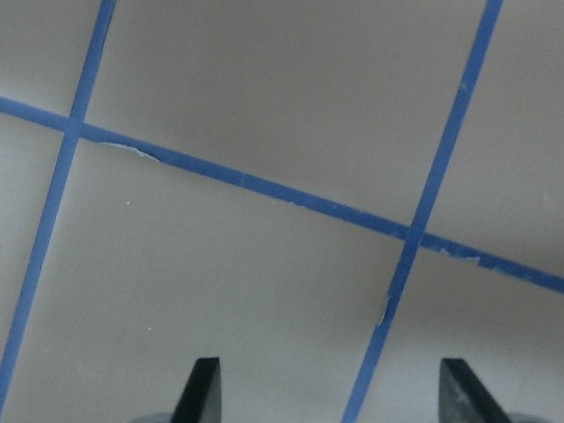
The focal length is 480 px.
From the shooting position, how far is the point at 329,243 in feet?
1.060

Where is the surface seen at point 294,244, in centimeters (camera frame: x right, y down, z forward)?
(0.8, 2.2, 32.4)

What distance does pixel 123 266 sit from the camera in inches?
12.93

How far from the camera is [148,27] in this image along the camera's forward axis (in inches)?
12.35

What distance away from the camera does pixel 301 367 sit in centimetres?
33.1

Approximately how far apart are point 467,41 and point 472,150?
71mm

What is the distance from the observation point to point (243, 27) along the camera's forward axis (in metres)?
0.312

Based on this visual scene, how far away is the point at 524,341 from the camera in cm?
32.6

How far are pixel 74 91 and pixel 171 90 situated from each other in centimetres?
6.5

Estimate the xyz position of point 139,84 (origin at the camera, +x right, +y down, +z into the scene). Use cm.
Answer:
(-9.4, -8.4, 31.7)

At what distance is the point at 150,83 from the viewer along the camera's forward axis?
0.317 m

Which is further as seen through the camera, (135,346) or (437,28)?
(135,346)

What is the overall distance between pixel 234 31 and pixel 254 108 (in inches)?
2.02

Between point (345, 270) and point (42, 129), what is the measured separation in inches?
8.79

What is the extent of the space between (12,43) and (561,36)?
359 millimetres

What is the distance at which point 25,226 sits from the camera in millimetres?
328

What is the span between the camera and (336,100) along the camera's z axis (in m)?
0.315

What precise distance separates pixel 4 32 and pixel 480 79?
1.028ft

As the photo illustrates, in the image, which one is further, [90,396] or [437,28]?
[90,396]

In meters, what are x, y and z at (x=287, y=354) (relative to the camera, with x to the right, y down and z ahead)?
(0.004, 0.098, 0.331)
